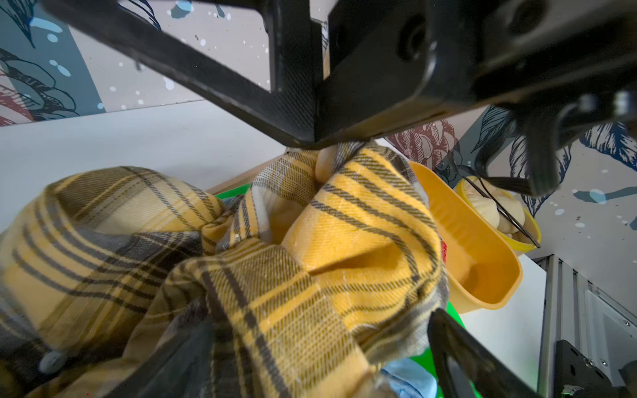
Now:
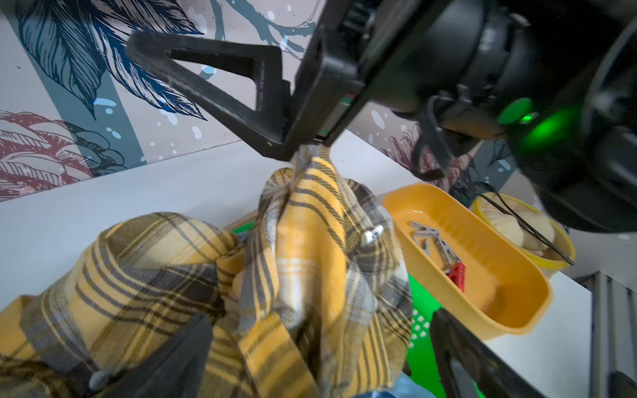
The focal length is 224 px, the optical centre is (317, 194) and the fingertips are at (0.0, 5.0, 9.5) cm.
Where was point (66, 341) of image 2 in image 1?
[4, 318]
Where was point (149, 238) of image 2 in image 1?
[115, 197]
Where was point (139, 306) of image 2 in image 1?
[105, 278]
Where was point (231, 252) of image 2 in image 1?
[219, 220]
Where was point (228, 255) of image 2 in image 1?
[215, 223]
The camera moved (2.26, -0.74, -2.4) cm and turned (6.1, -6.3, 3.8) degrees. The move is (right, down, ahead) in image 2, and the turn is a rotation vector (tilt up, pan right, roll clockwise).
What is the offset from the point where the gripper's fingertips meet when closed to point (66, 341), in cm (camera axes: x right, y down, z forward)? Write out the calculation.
In image 1: (4, 318)
Lens distortion: small, but non-square pixels can throw off triangulation
Depth ≈ 15.7 cm
Right of the camera ≈ -17.6 cm
Down from the camera ≈ 9.7 cm
From the fingertips = (right, down, depth) − fingertips = (-17.6, 9.7, 15.7) − (0.0, 5.0, 9.5) = (-17.6, 4.7, 6.2) cm
If I closed now, would that point be between the fingertips? no
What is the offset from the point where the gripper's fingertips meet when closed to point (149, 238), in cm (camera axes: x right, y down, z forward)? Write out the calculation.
In image 1: (115, 197)
Lens distortion: small
With the camera's turn undone = (115, 197) rotated by (-6.1, 6.3, -3.8) degrees = (155, 231)
Parallax in y = 231 − 238 = -7 px, too small to triangulate
Depth ≈ 18.5 cm
Right of the camera ≈ -13.9 cm
Down from the camera ≈ 3.4 cm
From the fingertips = (right, down, depth) − fingertips = (-13.9, 3.4, 18.5) − (0.0, 5.0, 9.5) = (-13.9, -1.6, 9.0) cm
If I closed now, would that point be between the fingertips? no
